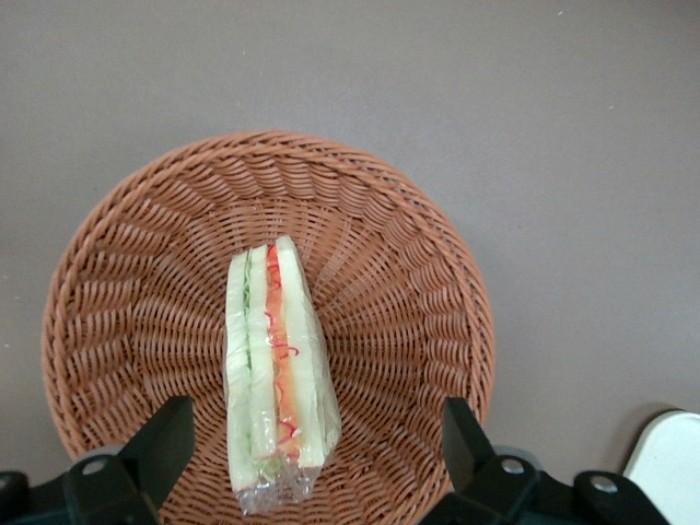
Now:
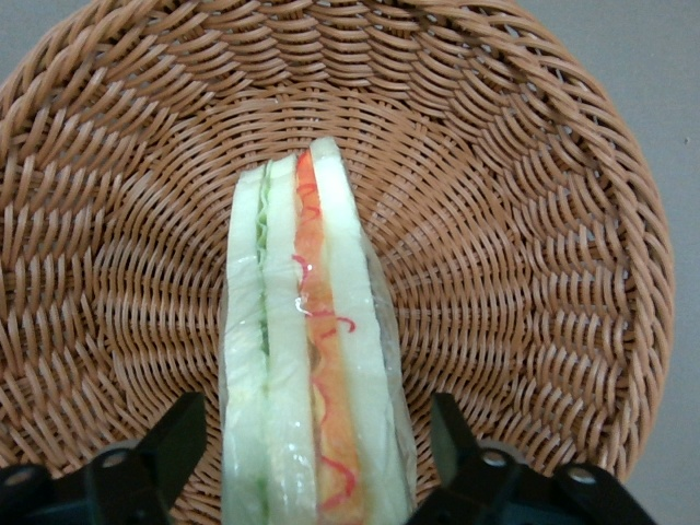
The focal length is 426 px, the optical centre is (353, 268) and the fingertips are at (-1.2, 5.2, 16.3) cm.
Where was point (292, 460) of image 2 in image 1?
[263, 421]
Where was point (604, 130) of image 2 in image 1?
[445, 235]
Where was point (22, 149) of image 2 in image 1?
[99, 247]
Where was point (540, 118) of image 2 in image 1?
[411, 226]
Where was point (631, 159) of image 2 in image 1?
[460, 252]
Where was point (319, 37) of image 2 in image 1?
[280, 176]
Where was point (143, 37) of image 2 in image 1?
[175, 182]
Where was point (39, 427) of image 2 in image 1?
[99, 424]
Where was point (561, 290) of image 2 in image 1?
[438, 325]
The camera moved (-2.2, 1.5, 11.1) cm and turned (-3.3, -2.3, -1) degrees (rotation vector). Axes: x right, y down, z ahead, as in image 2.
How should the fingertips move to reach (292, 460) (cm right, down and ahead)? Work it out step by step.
Match in image 1: (263, 421)
Lens distortion: small
Corrected for the turn = (263, 421) rotated by (3.3, 2.3, 1) degrees = (280, 391)
Disparity in y = 391 - 460 = -69 px
Pixels from centre = 391 - 268 = 123 px
Depth = (focal length × move down - pixels from centre × move ahead) / disparity = (426 × 1.5 - 123 × 11.1) / (-69) = (639 - 1365.3) / (-69) = -726.3 / (-69) = 10.5 cm
Right of the camera = (x - centre x) × depth / focal length = (292 - 353) × 10.5 / 426 = -1.5 cm
Down from the camera = (y - centre y) × depth / focal length = (460 - 268) × 10.5 / 426 = 4.7 cm
From the fingertips = (right, down, depth) - fingertips = (-1.5, 4.7, 10.5) - (-1.2, 5.2, 16.3) = (-0.3, -0.5, -5.8) cm
Between the fingers? no
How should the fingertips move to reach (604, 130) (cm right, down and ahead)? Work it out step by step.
Match in image 1: (445, 235)
Lens distortion: small
Corrected for the turn = (445, 235) rotated by (3.3, 2.3, 1) degrees = (464, 212)
Disparity in x = 464 - 604 = -140 px
Pixels from centre = 464 - 353 = 111 px
Depth = (focal length × move right - pixels from centre × move ahead) / disparity = (426 × (-2.2) - 111 × 11.1) / (-140) = (-937.2 - 1232.1) / (-140) = -2169.3 / (-140) = 15.5 cm
Right of the camera = (x - centre x) × depth / focal length = (604 - 353) × 15.5 / 426 = 9.1 cm
Down from the camera = (y - centre y) × depth / focal length = (130 - 268) × 15.5 / 426 = -5.0 cm
From the fingertips = (right, down, depth) - fingertips = (9.1, -5.0, 15.5) - (-1.2, 5.2, 16.3) = (10.3, -10.2, -0.8) cm
Between the fingers? no
